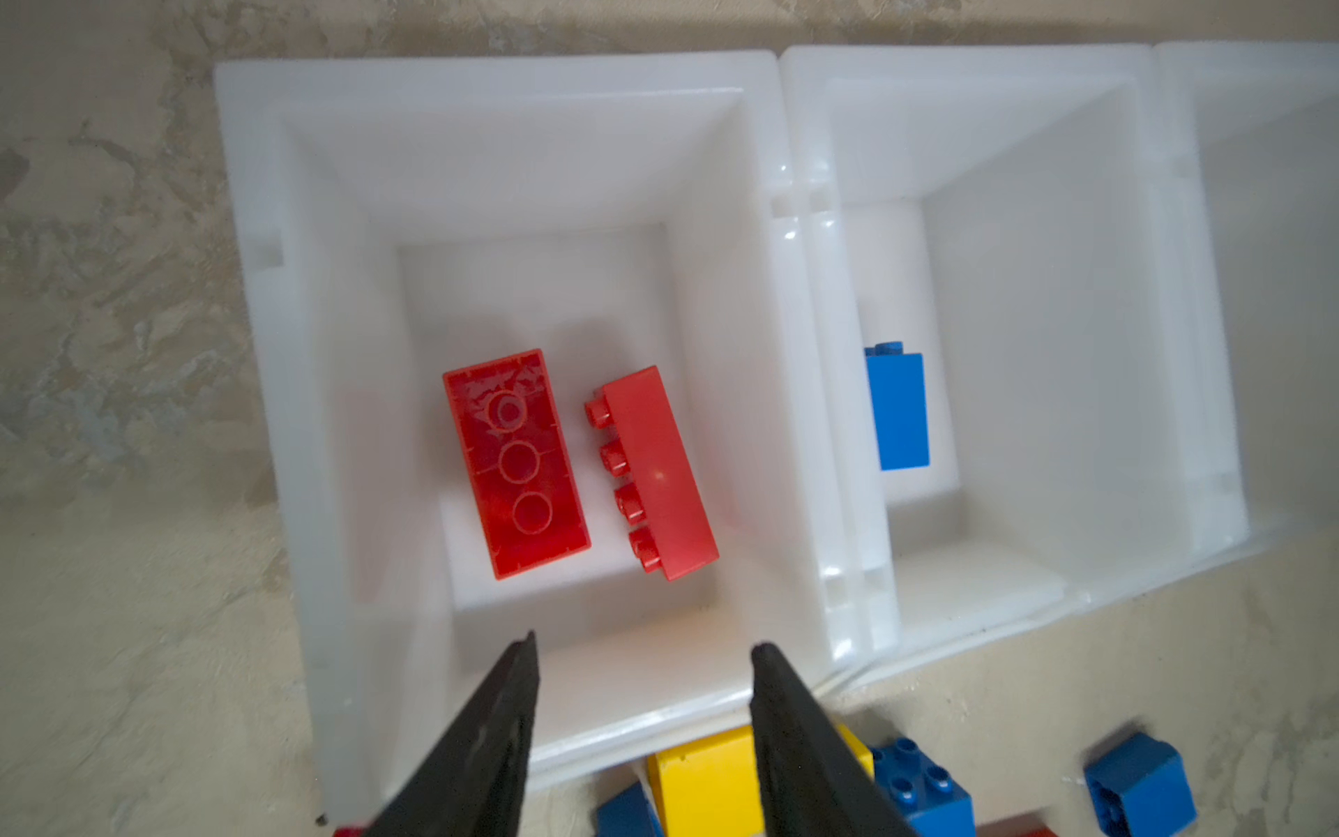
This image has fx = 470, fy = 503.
Sliding the slim red lego at (499, 396) over to the blue lego at (1137, 777) would move it in the image in this vertical direction: down.
Which way the slim red lego at (499, 396) moves to reach the blue lego at (1137, 777), left or right in the image: right.
